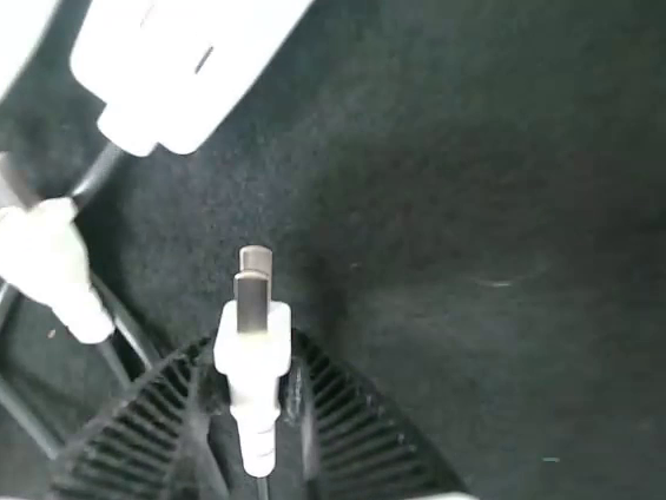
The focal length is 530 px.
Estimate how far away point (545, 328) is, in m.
0.14
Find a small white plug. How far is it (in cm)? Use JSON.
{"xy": [252, 342], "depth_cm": 11.3}
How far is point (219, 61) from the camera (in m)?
0.10
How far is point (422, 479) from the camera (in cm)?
8.6
